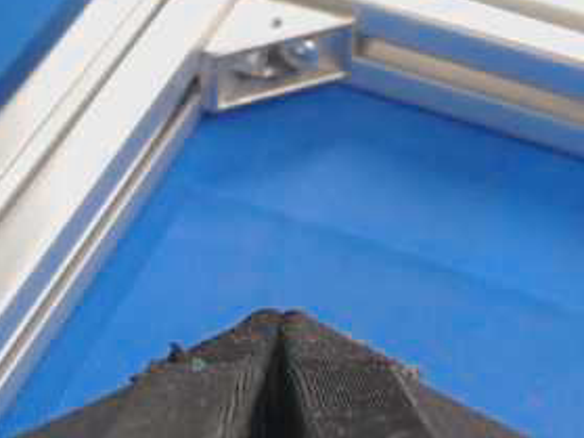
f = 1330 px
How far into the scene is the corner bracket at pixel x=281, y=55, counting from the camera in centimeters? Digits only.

31.3

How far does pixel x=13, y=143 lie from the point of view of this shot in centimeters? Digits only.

27.4

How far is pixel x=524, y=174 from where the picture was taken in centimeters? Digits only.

31.1

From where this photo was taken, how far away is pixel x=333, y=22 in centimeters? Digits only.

31.0

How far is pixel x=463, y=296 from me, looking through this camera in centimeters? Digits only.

28.4

